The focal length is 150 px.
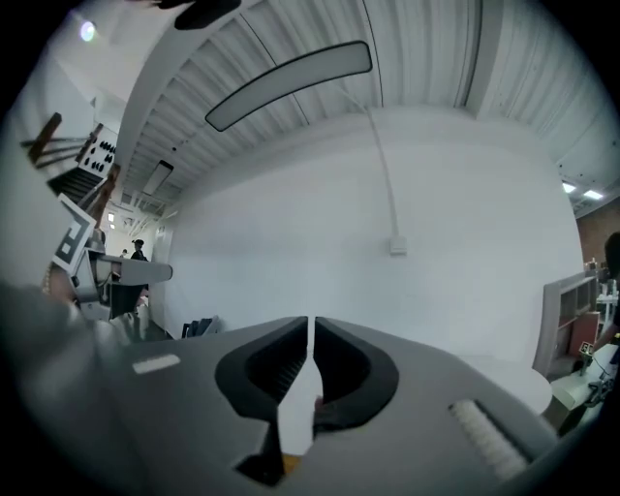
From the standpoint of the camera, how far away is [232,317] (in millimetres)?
987

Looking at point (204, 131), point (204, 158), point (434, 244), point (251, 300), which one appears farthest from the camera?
point (204, 158)

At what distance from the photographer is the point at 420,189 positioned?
673 millimetres

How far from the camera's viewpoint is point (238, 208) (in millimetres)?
1188

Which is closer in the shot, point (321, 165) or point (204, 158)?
point (321, 165)

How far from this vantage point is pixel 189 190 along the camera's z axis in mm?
1841

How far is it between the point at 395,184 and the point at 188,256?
2100 mm

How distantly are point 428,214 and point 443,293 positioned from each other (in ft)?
1.330

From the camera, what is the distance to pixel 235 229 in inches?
45.17

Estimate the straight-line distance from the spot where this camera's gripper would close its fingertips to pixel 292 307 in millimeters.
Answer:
787

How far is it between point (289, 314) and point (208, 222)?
1.287 metres

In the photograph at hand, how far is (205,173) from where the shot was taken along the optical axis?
66.83 inches

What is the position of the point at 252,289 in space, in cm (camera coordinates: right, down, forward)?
(-41.4, 29.2, 96.2)

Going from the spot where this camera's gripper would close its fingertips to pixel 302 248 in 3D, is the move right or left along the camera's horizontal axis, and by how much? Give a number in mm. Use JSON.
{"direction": "left", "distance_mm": 45}

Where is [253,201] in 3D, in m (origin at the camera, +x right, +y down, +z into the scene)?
(-0.479, -0.377, 1.129)

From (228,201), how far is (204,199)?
1.871ft

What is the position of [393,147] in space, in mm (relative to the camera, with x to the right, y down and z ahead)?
(539, -654, 770)

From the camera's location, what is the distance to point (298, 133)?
3.669ft

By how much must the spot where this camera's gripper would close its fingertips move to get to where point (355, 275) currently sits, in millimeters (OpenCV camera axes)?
(233, 93, 624)

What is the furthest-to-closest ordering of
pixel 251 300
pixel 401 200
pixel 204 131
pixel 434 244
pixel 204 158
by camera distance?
pixel 204 158 → pixel 204 131 → pixel 251 300 → pixel 401 200 → pixel 434 244

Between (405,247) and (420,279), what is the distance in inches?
6.91

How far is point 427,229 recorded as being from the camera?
2.068 feet

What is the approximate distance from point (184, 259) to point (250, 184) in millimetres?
1250

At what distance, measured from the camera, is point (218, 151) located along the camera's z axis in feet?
4.521

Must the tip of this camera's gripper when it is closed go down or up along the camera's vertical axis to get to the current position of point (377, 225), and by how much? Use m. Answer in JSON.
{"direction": "up", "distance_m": 0.172}

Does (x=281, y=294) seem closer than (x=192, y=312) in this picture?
Yes

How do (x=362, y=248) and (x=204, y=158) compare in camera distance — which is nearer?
(x=362, y=248)
